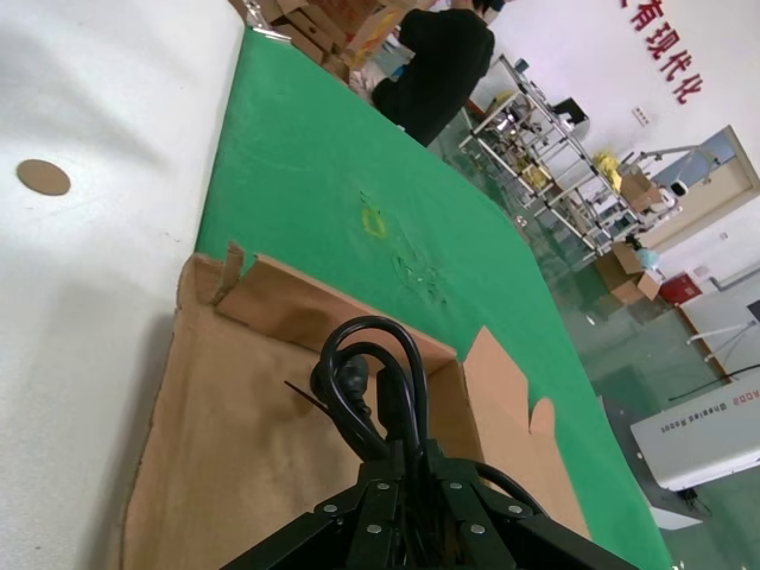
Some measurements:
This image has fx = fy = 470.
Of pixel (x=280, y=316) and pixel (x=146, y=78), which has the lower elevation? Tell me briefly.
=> It's pixel (x=146, y=78).
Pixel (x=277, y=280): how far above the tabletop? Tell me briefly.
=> Its height is 5.3 cm.
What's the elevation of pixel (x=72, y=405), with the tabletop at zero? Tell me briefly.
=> It's 0.0 cm up.
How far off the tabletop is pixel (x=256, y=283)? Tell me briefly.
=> Its height is 4.5 cm.
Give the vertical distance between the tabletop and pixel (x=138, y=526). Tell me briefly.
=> It's 4.8 cm up.
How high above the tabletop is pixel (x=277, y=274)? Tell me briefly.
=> It's 5.7 cm up.
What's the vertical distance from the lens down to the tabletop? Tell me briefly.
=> The camera is at 23.1 cm.
